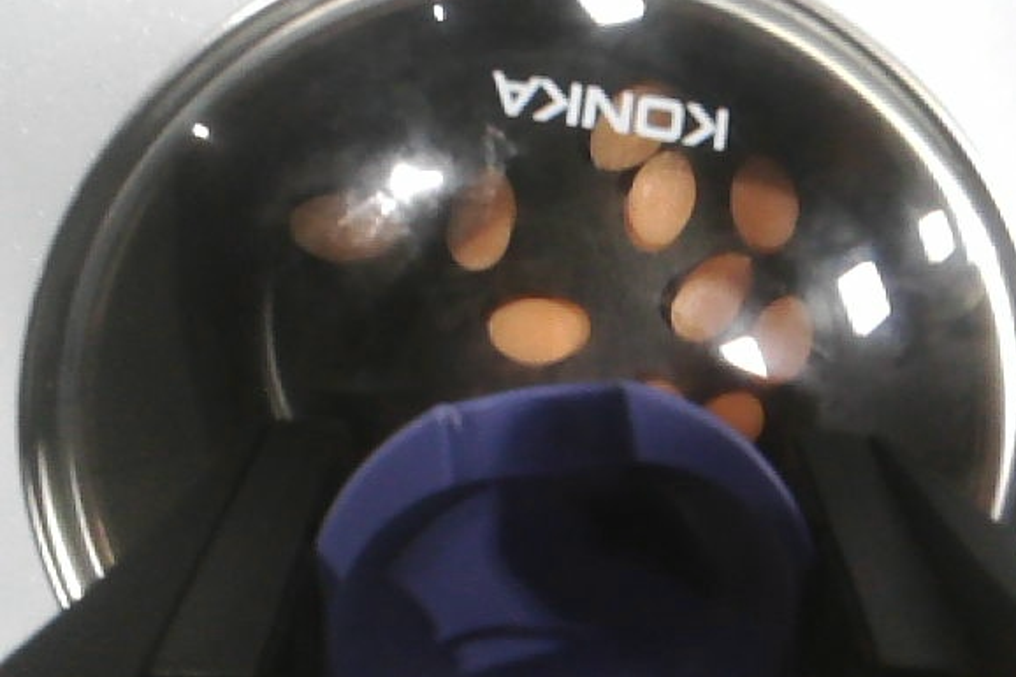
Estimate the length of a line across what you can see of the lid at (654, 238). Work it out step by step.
Physical size ~ 18.2 cm
Edges: (45, 282), (995, 214)
Apparent size = sqrt((995 - 45)**2 + (282 - 214)**2) = 952 px
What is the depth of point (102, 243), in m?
0.15
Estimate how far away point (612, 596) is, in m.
0.10
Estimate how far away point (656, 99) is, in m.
0.19
